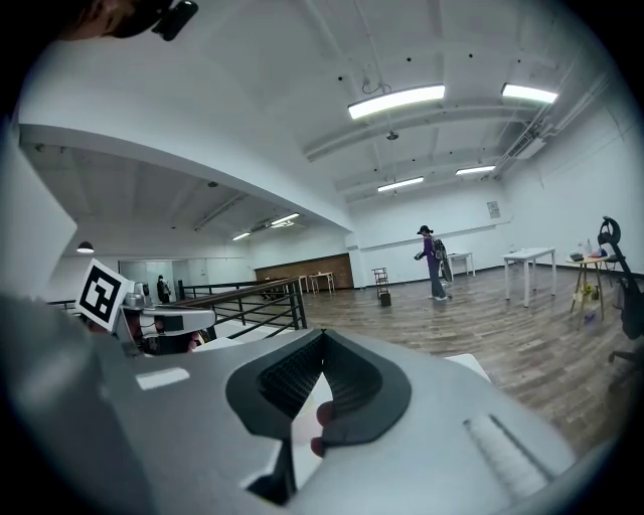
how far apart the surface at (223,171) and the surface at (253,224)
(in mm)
5169 mm

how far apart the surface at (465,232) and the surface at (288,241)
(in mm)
6387 mm

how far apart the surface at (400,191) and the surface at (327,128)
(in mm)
3256 mm

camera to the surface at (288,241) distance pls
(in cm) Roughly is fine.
612 cm

